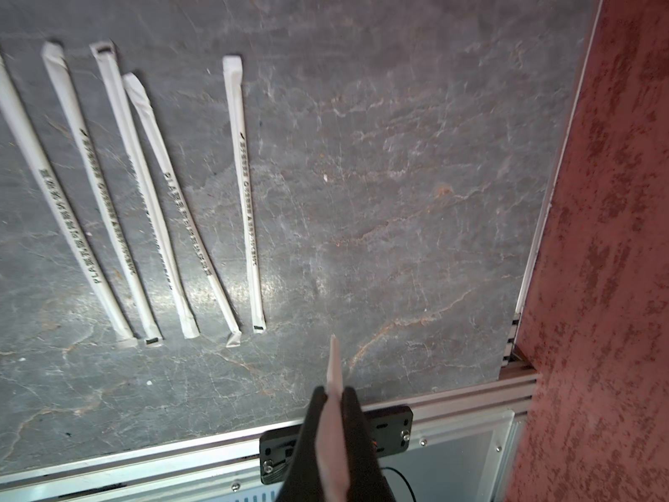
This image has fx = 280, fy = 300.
I'm checking: the point at (168, 37) further than 39cm from the camera? (Y/N)
N
Please compute the straight-line distance between the point at (168, 37) and the point at (339, 263).
22.5cm
Where along the depth axis is the point at (468, 194), counting from the camera?
31.0cm
Looking at this photo, what's the depth of the point at (86, 454)?
29.7cm
